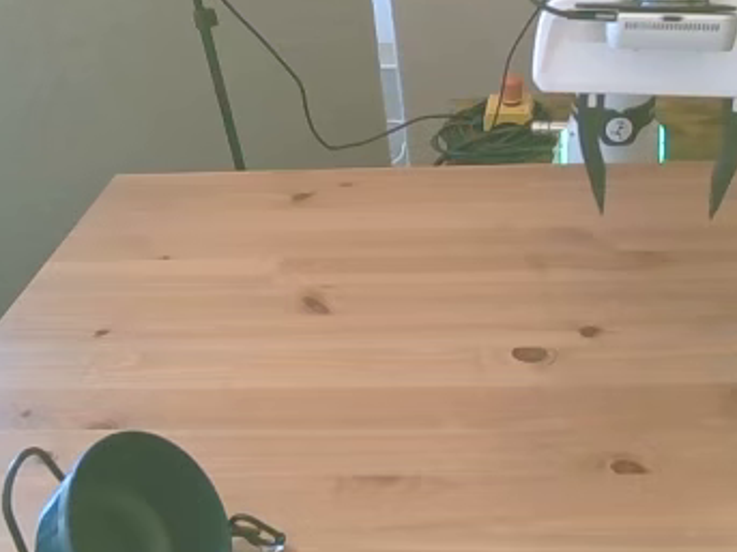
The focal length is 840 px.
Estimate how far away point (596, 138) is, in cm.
65.8
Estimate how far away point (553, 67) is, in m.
0.64
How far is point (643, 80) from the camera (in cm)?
62.8
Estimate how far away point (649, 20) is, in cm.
61.5
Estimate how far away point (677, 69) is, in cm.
62.1
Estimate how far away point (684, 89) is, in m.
0.63
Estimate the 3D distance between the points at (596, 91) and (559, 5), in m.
0.07
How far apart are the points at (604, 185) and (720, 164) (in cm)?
9.1
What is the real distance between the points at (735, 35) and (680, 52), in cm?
4.1
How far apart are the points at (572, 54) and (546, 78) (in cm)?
2.6
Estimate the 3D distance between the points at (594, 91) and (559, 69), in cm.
3.2
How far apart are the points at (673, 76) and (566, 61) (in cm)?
8.1
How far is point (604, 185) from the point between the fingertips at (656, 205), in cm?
4.7
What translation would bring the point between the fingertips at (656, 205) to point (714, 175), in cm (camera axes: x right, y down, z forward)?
4.0, -2.3, -2.8
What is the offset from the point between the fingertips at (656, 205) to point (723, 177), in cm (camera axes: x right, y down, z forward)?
4.6, -2.1, -2.8
